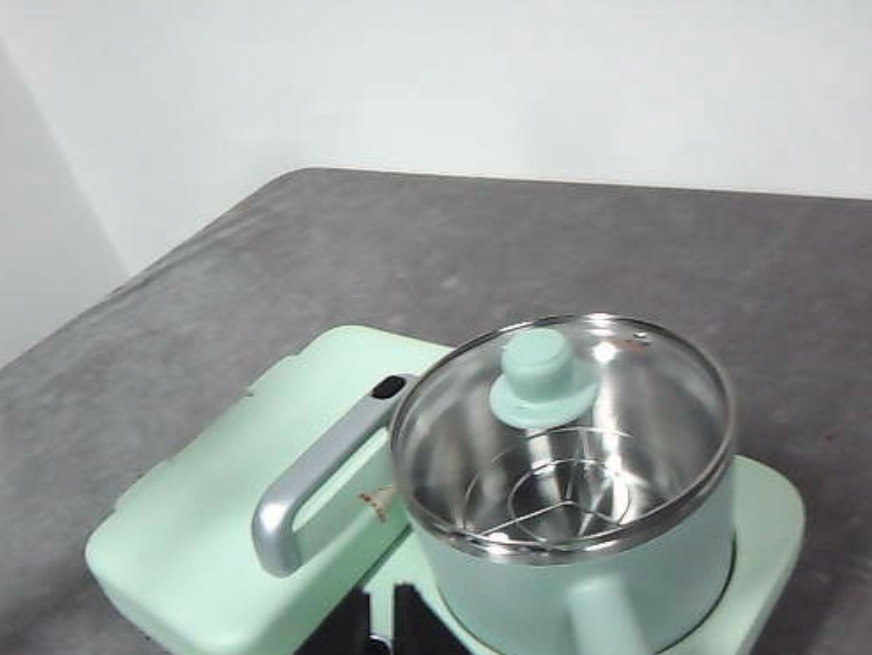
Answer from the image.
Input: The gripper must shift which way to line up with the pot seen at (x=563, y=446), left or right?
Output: right
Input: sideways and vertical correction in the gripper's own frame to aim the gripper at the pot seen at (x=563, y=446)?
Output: right: 92 mm, down: 84 mm
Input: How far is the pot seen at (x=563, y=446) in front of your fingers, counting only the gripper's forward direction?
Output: around 264 mm
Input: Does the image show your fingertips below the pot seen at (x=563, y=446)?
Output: yes
